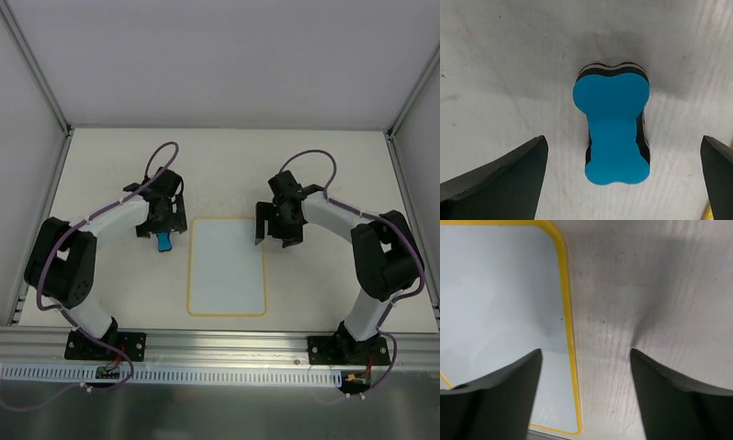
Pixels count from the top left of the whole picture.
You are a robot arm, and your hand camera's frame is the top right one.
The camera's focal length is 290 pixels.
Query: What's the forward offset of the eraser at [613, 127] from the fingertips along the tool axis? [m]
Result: 0.013 meters
